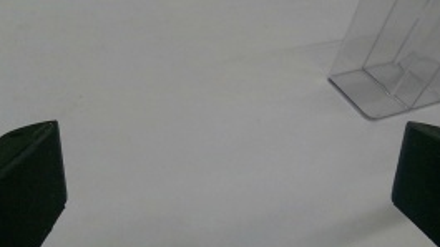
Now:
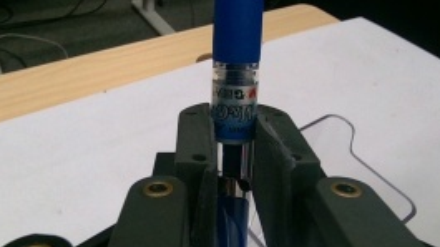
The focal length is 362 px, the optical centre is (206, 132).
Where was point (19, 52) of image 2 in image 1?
hidden
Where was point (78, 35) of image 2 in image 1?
out of view
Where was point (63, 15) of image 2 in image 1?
out of view
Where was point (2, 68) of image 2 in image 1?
hidden
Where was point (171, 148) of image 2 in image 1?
[334, 10]
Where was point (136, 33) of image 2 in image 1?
out of view
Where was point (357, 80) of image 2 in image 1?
out of view
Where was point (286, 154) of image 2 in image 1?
on the gripper
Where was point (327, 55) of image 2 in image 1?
out of view
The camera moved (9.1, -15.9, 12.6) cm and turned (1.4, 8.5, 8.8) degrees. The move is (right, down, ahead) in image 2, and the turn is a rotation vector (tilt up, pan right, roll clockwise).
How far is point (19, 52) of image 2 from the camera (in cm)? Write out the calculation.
In image 1: hidden, so can't triangulate
Depth ≈ 149.9 cm
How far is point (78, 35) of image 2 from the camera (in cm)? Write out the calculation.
In image 1: out of view, so can't triangulate
Depth ≈ 163.1 cm
